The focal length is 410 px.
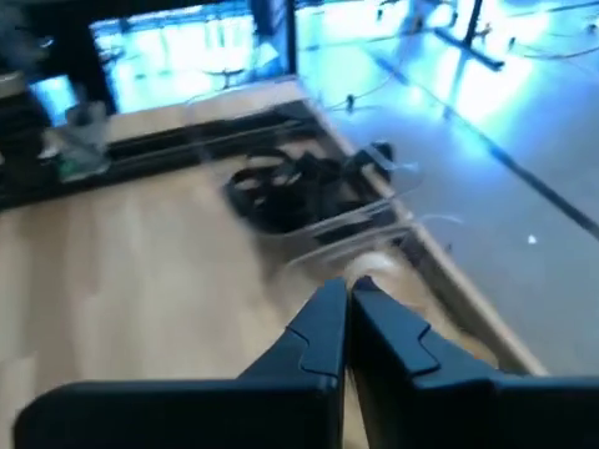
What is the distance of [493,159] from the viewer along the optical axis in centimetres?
201.9

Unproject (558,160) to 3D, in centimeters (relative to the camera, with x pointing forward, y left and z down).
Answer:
(199.0, -130.8, -32.5)

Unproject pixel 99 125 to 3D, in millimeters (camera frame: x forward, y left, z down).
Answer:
(585, 286, -142)

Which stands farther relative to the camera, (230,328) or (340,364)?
(230,328)

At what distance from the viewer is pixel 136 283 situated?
0.414 metres

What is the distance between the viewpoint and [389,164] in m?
0.523

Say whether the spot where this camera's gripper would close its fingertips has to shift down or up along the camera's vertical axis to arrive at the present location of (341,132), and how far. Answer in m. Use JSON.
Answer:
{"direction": "up", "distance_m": 0.149}

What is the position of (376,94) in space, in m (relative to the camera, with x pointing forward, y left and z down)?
(2.530, -0.484, -0.820)

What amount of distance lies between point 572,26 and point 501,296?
2.973m

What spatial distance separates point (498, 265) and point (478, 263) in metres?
0.076

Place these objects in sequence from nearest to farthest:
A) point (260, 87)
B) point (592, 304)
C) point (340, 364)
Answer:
point (340, 364)
point (260, 87)
point (592, 304)

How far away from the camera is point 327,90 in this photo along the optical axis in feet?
8.409

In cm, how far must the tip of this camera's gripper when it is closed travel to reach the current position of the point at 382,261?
32.7

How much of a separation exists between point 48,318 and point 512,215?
70.26 inches

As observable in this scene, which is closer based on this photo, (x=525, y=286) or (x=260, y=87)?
(x=260, y=87)

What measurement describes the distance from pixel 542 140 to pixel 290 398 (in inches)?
98.48

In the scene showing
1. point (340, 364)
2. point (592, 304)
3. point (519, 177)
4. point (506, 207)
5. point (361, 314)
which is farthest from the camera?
point (519, 177)

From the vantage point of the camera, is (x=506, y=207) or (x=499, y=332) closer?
(x=499, y=332)

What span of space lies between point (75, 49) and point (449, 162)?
1.742 m

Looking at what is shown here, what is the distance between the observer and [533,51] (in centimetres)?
290.0

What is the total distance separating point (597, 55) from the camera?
2.860 metres

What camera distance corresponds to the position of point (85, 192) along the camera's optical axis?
0.516 m

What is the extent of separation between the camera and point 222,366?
349 millimetres

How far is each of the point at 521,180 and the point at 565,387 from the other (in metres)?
2.139

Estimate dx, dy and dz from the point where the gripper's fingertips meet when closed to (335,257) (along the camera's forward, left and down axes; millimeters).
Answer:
(312, -23, 16)

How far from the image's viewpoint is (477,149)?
2.085 m

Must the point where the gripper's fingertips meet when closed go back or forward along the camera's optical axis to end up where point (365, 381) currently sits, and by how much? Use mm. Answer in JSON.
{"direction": "back", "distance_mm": 25}
